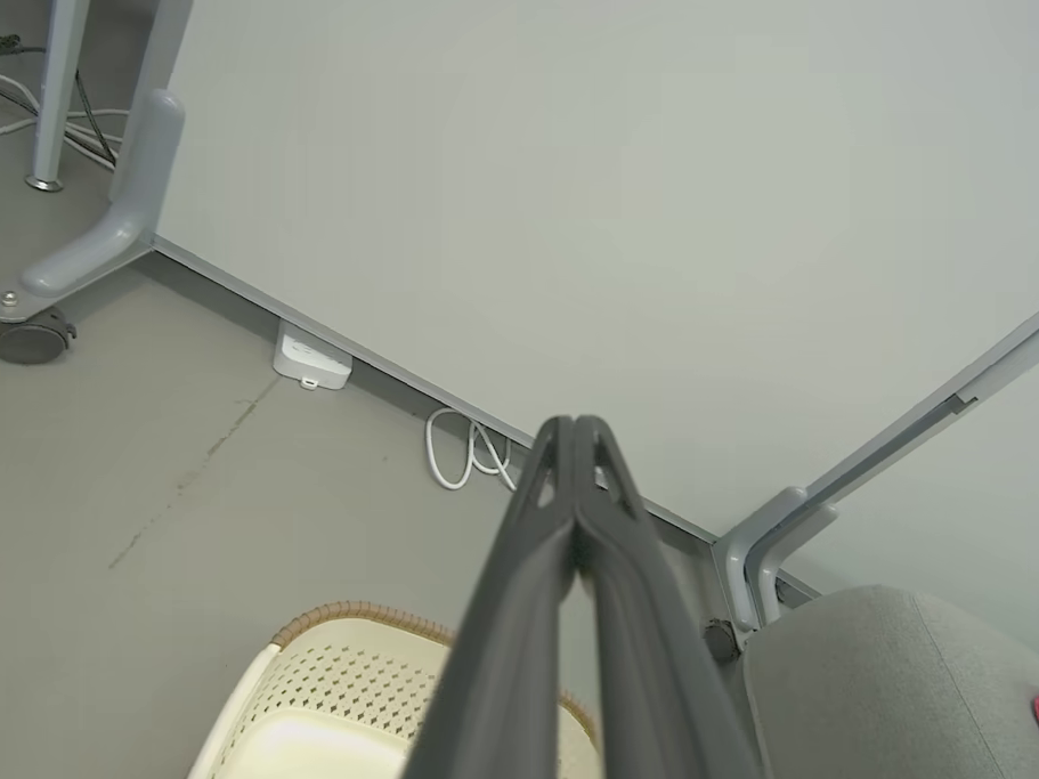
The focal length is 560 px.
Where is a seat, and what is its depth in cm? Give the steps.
Position in the image: (885, 697)
Opposite edges: (748, 703), (1032, 703)
Apparent size = 1032 − 748 = 284 px
True size ≈ 28.0 cm
Distance from the camera = focal length × true size / apparent size = 560 × 28.0 / 284 = 55.2 cm
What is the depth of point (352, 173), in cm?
61.0
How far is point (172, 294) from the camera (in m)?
0.710
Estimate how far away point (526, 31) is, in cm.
53.2
